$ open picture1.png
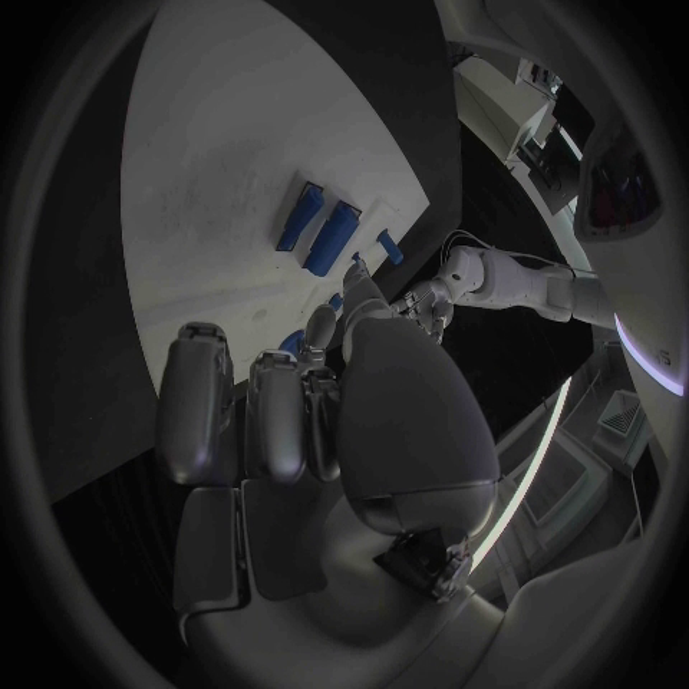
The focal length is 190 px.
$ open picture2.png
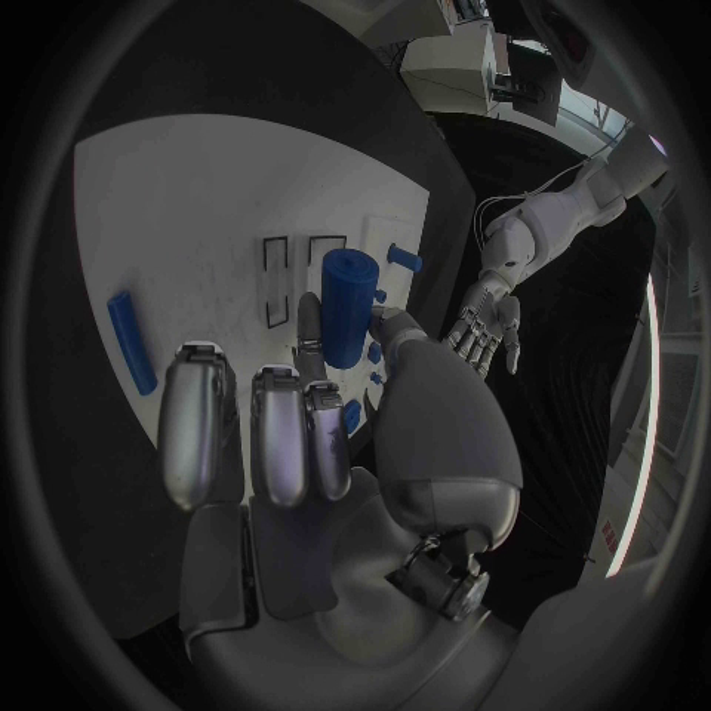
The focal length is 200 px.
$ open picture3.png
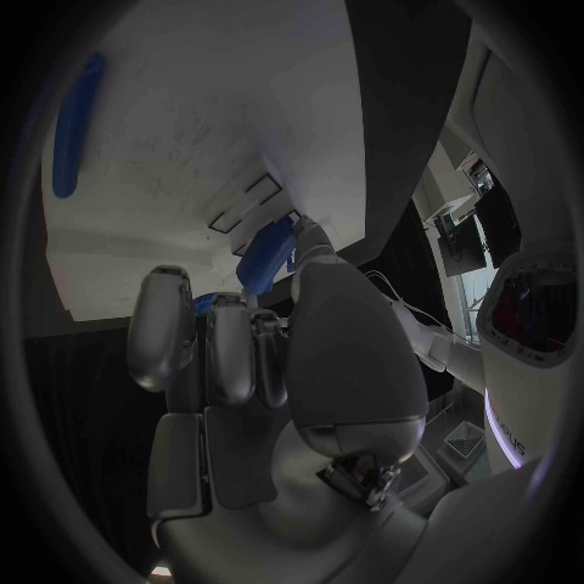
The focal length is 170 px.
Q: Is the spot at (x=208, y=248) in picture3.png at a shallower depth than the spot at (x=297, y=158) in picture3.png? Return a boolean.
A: false
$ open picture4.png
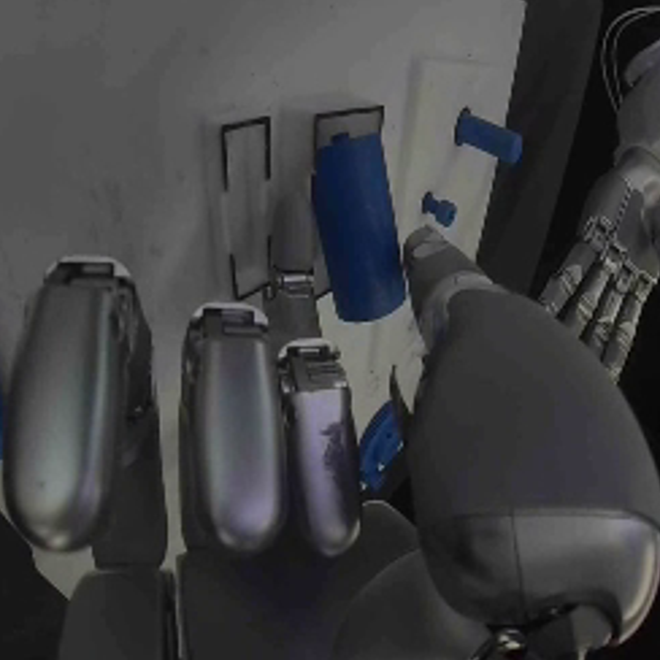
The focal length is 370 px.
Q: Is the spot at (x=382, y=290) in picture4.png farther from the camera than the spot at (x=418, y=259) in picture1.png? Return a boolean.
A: false
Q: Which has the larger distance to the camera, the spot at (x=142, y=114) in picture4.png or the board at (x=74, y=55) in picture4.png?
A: the spot at (x=142, y=114) in picture4.png
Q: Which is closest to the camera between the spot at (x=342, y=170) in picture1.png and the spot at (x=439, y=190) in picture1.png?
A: the spot at (x=342, y=170) in picture1.png
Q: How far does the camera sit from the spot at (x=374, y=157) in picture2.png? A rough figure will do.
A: 7 inches
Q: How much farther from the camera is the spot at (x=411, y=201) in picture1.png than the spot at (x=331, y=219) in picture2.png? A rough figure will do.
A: 4 inches
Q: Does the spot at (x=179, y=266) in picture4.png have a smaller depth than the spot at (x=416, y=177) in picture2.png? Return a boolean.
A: true
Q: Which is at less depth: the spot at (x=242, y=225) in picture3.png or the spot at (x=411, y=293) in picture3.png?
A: the spot at (x=242, y=225) in picture3.png
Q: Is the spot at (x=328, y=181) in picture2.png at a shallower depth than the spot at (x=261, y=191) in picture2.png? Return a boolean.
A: false
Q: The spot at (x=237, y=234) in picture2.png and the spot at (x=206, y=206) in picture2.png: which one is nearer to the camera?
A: the spot at (x=206, y=206) in picture2.png
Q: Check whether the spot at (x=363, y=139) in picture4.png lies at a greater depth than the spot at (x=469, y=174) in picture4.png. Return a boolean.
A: false
